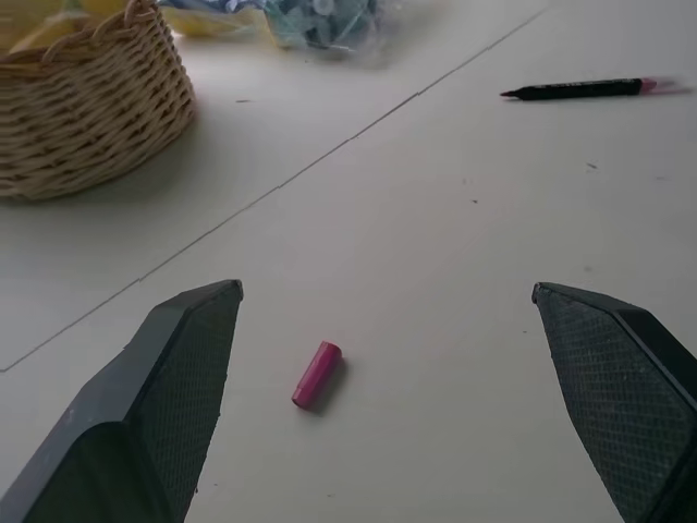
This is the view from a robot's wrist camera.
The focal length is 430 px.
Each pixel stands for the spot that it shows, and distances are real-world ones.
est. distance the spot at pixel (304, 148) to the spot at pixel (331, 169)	3.6cm.
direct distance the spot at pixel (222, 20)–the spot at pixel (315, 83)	14.8cm.
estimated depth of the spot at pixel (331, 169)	30.2cm.
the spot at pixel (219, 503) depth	16.7cm.
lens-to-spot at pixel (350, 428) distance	18.2cm.
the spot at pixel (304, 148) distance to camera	32.3cm.
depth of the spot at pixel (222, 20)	44.8cm.
